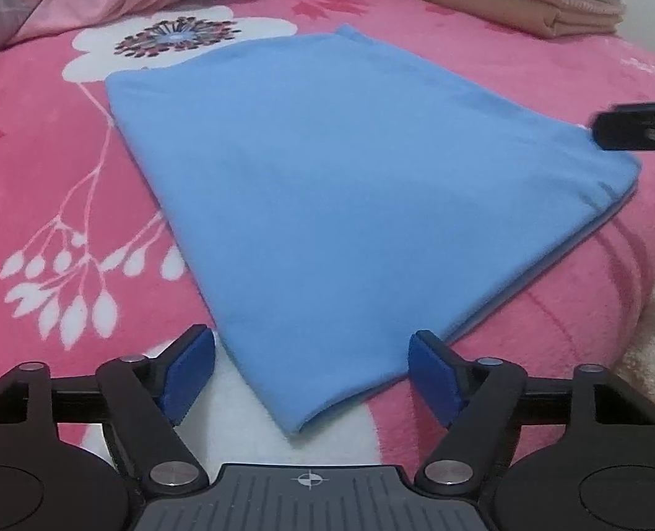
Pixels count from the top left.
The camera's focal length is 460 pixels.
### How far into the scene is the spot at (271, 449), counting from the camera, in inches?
5.3 in

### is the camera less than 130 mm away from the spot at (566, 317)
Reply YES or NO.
NO

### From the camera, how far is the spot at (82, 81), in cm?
34.8 cm

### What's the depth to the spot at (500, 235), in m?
0.189 m

